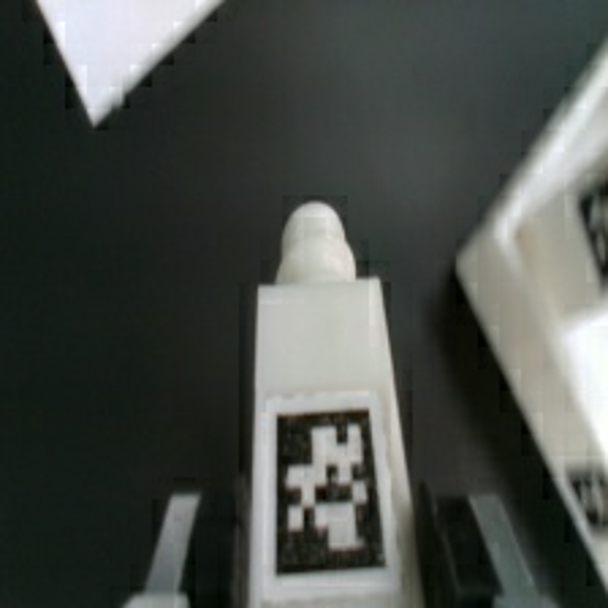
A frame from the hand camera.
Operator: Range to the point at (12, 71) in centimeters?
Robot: 17.8 centimetres
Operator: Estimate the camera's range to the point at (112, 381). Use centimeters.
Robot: 16.7 centimetres
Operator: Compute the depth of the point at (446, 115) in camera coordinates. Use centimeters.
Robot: 21.8 centimetres
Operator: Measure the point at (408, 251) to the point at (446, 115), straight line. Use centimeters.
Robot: 4.9 centimetres
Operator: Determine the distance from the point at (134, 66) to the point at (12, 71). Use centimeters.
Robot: 4.8 centimetres
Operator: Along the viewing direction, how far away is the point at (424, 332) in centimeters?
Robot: 19.7 centimetres
